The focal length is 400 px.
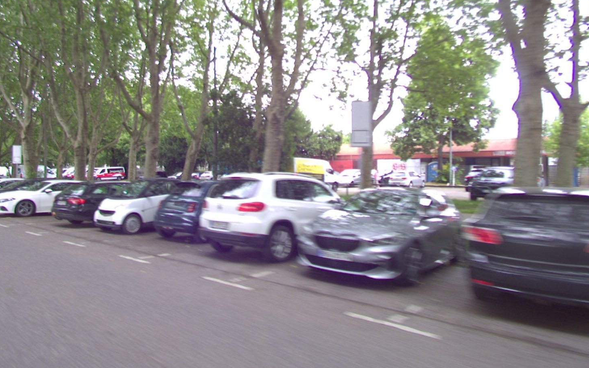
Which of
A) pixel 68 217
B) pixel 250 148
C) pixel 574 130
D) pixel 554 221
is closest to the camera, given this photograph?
pixel 554 221

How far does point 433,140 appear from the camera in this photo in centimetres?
3467

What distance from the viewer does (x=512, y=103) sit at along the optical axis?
9237 millimetres

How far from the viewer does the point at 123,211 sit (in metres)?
10.5

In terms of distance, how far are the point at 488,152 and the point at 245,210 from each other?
37285mm

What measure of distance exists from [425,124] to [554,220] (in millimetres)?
32617

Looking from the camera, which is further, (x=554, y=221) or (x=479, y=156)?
(x=479, y=156)

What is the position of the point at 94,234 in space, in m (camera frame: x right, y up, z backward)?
(-5.48, -1.36, -10.74)

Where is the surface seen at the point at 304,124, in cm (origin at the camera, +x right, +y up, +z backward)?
(56, 358, -2477)

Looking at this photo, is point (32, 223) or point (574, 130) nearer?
point (32, 223)

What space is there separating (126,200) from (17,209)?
266 inches

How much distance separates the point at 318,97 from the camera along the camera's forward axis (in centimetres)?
3001

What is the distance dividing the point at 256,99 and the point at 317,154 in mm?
22912

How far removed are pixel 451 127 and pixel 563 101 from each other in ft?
26.0

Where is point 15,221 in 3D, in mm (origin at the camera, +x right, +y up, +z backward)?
(-9672, -1283, -13357)

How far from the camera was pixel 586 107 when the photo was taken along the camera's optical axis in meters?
14.2

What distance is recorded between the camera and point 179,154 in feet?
191

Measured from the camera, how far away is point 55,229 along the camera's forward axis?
38.2 ft

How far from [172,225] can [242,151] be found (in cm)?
1392

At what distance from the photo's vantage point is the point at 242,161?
23105 mm

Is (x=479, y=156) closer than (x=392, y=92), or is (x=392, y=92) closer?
(x=392, y=92)

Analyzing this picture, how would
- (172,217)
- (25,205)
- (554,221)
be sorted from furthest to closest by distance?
(25,205)
(172,217)
(554,221)

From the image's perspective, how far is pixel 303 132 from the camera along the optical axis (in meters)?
24.5
